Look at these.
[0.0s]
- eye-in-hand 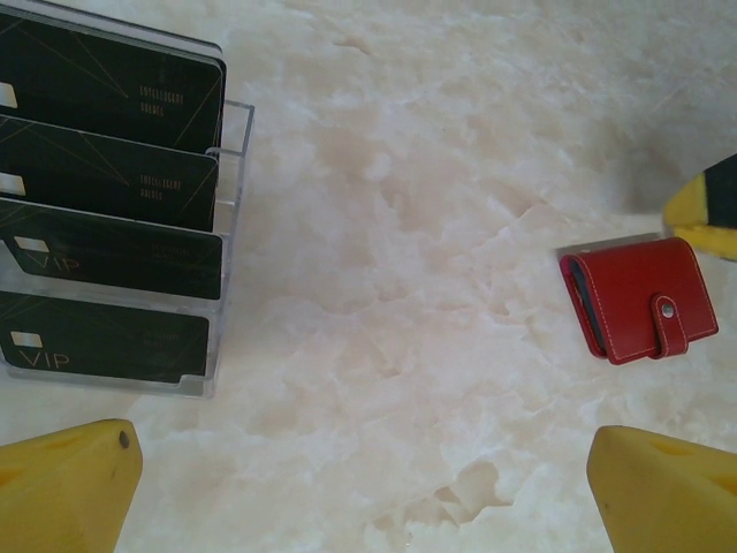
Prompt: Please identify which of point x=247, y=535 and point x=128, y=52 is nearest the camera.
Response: Of the two, point x=247, y=535 and point x=128, y=52, the one nearest the camera is point x=128, y=52.

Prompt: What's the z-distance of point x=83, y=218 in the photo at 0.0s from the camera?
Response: The z-distance from the camera to point x=83, y=218 in the photo at 0.0s is 16.7 centimeters.

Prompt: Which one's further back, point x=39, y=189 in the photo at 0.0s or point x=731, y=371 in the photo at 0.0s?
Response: Comparing point x=731, y=371 in the photo at 0.0s and point x=39, y=189 in the photo at 0.0s, the more distant object is point x=731, y=371 in the photo at 0.0s.

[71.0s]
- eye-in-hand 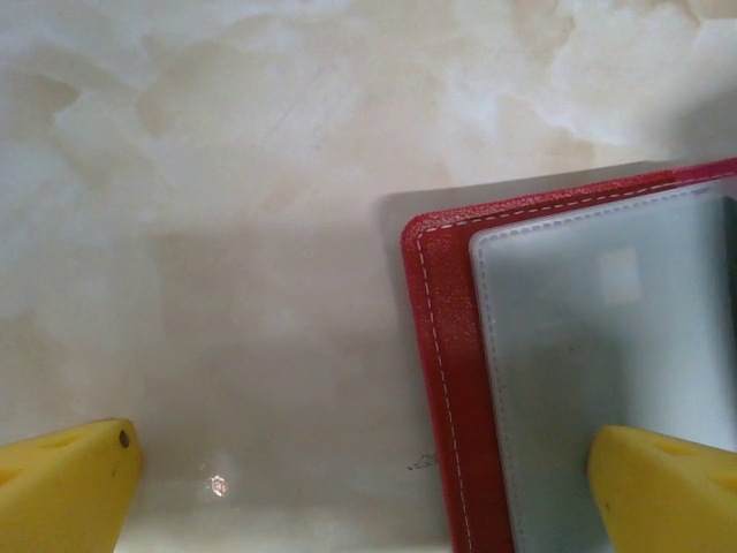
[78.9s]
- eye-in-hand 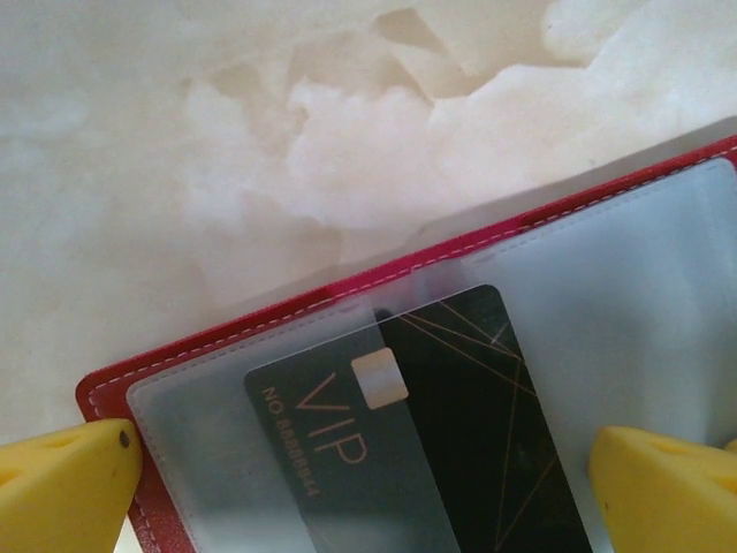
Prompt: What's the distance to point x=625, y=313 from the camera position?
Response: Measured from the camera, point x=625, y=313 is 9.4 centimeters away.

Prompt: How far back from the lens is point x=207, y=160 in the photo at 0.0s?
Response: Judging by eye, point x=207, y=160 in the photo at 0.0s is 16.7 centimeters from the camera.

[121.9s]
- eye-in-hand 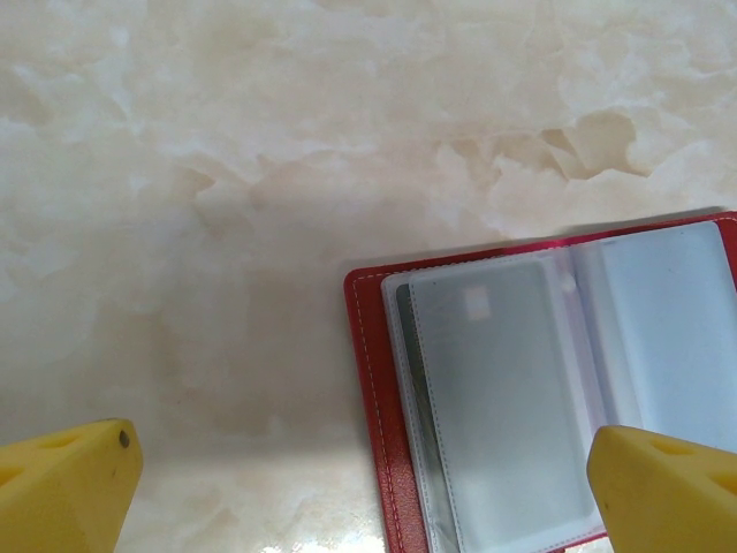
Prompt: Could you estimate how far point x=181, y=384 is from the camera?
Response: Along the camera's viewing axis, point x=181, y=384 is 14.3 centimeters out.

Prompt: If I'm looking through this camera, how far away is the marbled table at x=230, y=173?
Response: Judging by eye, the marbled table at x=230, y=173 is 15.3 centimeters from the camera.

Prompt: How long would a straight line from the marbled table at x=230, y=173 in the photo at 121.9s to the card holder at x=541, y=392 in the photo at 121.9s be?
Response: The distance from the marbled table at x=230, y=173 in the photo at 121.9s to the card holder at x=541, y=392 in the photo at 121.9s is 12.8 centimeters.

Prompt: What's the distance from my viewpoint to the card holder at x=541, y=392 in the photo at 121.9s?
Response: The camera's distance to the card holder at x=541, y=392 in the photo at 121.9s comes out to 15.2 centimeters.

